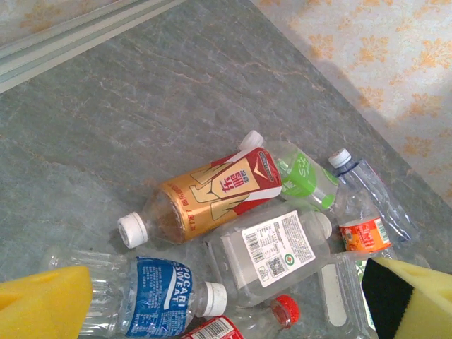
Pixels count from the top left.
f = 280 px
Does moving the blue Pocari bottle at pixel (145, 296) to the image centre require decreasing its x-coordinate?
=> no
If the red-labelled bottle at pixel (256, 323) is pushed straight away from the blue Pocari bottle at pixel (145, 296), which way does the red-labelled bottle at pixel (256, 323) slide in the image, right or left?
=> right
